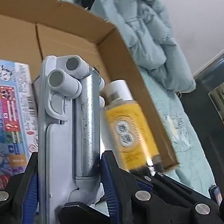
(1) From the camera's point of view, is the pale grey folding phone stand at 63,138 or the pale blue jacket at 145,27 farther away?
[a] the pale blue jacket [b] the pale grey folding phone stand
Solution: [a] the pale blue jacket
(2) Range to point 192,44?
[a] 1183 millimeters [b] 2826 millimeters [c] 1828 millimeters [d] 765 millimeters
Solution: [c] 1828 millimeters
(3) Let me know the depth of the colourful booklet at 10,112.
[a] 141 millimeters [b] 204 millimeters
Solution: [b] 204 millimeters
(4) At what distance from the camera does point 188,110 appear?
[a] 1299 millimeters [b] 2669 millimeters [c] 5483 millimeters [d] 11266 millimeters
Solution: [b] 2669 millimeters
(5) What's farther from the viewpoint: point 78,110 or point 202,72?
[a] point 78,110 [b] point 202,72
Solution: [b] point 202,72
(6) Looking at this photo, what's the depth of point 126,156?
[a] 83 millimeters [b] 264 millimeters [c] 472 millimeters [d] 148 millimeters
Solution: [b] 264 millimeters
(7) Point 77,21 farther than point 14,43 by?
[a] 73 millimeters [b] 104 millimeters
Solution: [b] 104 millimeters
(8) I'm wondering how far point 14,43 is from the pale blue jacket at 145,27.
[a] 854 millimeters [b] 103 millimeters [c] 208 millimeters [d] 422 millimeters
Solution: [d] 422 millimeters
